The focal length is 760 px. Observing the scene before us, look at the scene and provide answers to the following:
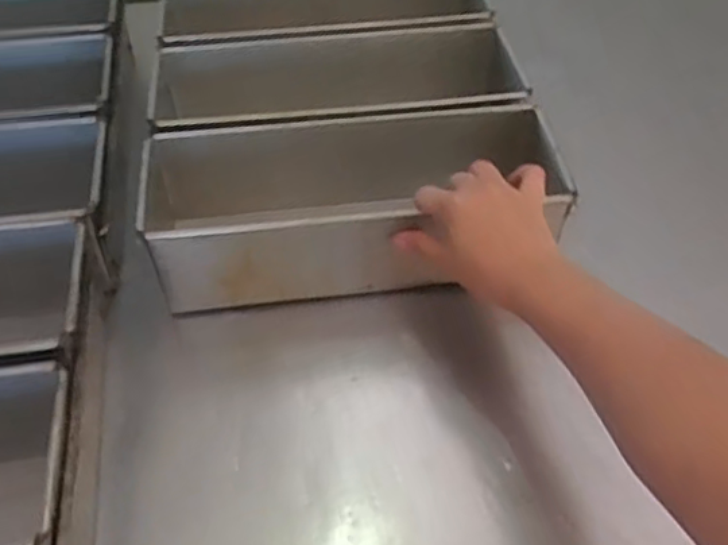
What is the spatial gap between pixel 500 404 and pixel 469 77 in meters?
0.317

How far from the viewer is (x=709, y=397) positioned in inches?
13.08

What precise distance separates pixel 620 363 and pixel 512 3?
0.667 metres

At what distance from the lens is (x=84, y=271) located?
49.8cm

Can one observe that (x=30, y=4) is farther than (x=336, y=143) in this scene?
Yes

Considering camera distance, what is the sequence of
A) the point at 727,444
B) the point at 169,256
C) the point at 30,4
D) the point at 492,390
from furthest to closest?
the point at 30,4
the point at 492,390
the point at 169,256
the point at 727,444

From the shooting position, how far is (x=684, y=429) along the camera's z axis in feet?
1.087

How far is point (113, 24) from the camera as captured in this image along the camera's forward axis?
2.321 feet

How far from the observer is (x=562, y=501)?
51.5 centimetres

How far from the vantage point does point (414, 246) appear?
20.99 inches

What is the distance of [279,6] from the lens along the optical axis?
0.794 meters

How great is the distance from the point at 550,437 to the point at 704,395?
0.713ft

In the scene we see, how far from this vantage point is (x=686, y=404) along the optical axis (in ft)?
1.103

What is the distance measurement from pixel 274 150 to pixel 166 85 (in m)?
0.142

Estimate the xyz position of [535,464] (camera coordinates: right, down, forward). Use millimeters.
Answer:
(123, 137, 539)

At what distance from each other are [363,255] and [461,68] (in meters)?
0.251

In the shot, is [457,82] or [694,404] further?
[457,82]

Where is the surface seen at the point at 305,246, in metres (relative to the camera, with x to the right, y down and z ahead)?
(-0.043, -0.019, 0.552)

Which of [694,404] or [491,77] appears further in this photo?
[491,77]

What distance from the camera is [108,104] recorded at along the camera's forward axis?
64.6 cm

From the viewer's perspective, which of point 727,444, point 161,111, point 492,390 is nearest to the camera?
point 727,444

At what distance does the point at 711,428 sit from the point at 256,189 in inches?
16.44

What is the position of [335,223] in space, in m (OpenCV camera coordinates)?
(-0.021, -0.035, 0.545)
